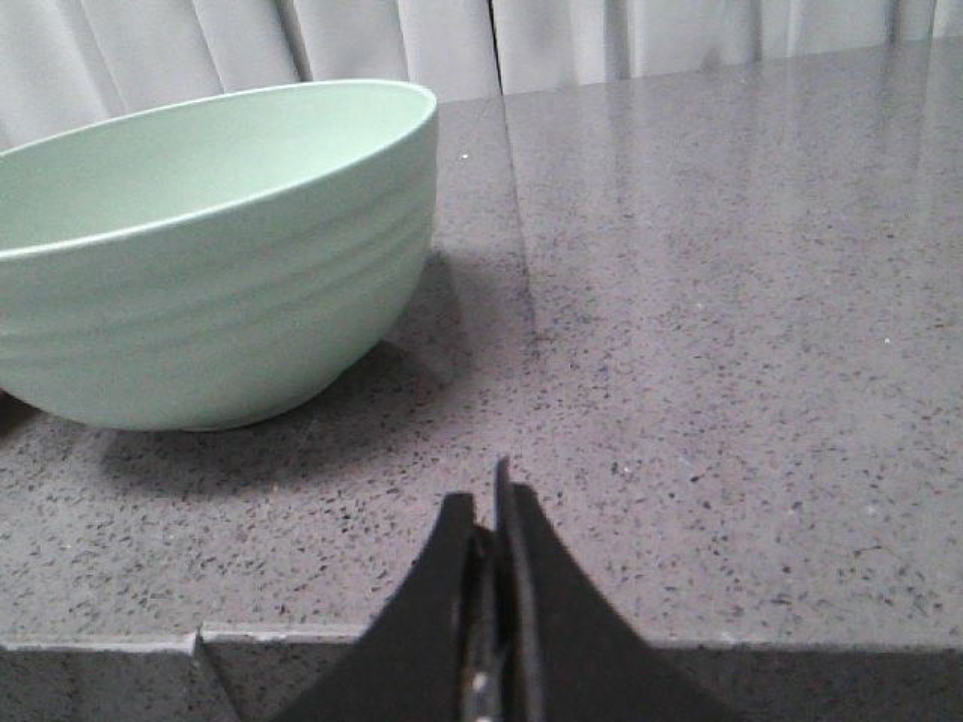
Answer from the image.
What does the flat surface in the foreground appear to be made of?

It appears to be made of granite or a similar speckled stone.

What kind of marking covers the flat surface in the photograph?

Small dark and light speckles

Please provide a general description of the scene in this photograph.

A pale green bowl rests on the left side of a speckled surface, with a pale, pleated backdrop behind it. Dark gripper fingers extend into view from the bottom centre, and the rest of the surface is largely clear.

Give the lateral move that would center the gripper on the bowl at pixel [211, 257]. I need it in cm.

7.6 centimeters to the left to line up with the bowl at pixel [211, 257].

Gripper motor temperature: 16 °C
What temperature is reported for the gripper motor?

16 °C

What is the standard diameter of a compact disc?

12 centimetres

